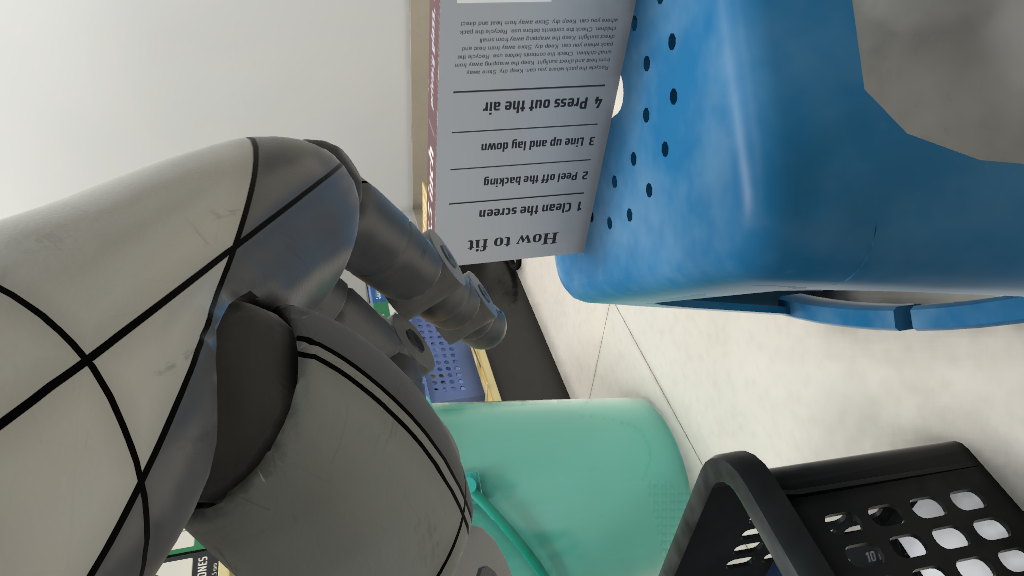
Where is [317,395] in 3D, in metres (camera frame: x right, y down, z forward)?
(-0.022, 0.012, 0.084)

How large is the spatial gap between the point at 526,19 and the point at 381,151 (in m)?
1.852

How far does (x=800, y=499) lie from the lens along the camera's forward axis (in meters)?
0.406

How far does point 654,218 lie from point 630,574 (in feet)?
1.949

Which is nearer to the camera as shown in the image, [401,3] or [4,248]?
[4,248]

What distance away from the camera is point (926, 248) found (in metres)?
0.261

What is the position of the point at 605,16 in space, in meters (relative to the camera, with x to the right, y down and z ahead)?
(0.042, -0.121, 0.329)

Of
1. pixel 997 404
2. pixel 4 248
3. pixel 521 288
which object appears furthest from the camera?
pixel 521 288

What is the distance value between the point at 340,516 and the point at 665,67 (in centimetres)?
26.5

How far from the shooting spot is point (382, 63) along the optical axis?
1.948 m

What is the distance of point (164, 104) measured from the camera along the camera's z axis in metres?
1.871

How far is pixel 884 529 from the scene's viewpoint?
1.303 ft

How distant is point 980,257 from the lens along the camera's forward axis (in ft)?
0.866

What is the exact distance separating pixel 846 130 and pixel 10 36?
1.974 meters

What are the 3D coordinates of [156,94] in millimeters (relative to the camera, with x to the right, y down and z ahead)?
(-891, -485, 1850)

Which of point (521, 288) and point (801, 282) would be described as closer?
point (801, 282)

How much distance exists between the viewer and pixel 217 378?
8.0 cm

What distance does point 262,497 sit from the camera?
8.2 cm

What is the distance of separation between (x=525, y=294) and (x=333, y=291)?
1258 mm

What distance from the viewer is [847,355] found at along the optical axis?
547 mm

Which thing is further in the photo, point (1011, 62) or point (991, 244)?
point (1011, 62)

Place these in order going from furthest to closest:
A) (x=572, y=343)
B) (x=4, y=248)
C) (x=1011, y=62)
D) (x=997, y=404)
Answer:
(x=572, y=343)
(x=997, y=404)
(x=1011, y=62)
(x=4, y=248)

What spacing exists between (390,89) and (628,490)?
1.492m
